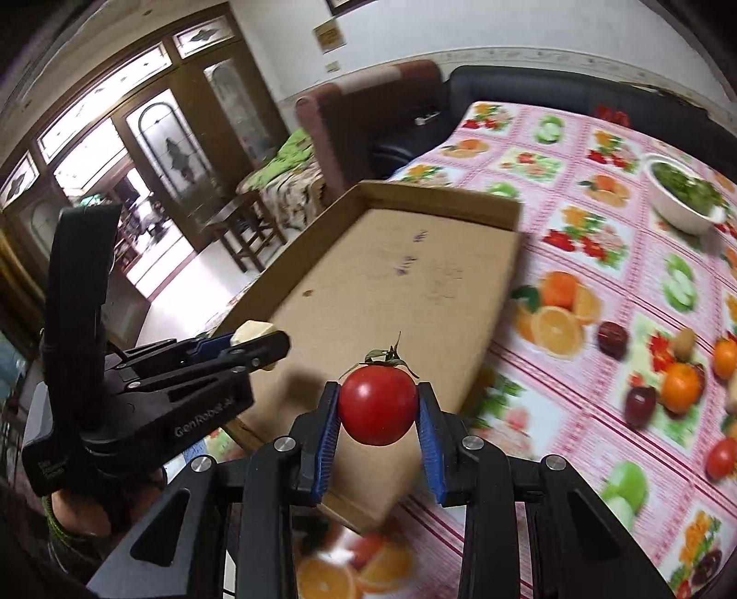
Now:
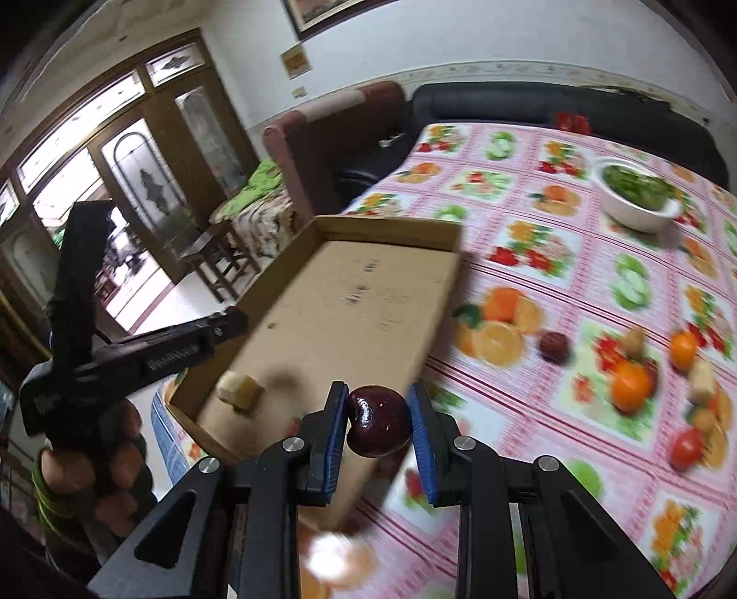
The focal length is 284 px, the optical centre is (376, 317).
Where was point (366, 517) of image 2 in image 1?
[412, 516]
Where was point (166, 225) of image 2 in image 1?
[191, 194]
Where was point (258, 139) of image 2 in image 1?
[289, 112]
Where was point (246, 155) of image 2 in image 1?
[276, 127]
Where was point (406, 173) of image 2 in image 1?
[451, 148]
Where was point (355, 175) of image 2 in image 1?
[390, 151]
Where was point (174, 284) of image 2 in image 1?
[196, 252]
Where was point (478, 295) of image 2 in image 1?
[535, 277]
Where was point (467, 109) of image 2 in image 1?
[505, 93]
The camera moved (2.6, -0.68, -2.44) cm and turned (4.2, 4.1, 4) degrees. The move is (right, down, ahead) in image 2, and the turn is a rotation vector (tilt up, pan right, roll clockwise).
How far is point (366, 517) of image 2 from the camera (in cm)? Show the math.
In image 1: (412, 516)
Lens distortion: too large to triangulate
Estimated depth ≈ 15.8 cm
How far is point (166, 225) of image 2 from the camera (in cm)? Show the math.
In image 1: (191, 194)
Lens distortion: too large to triangulate
Estimated depth ≈ 221.4 cm
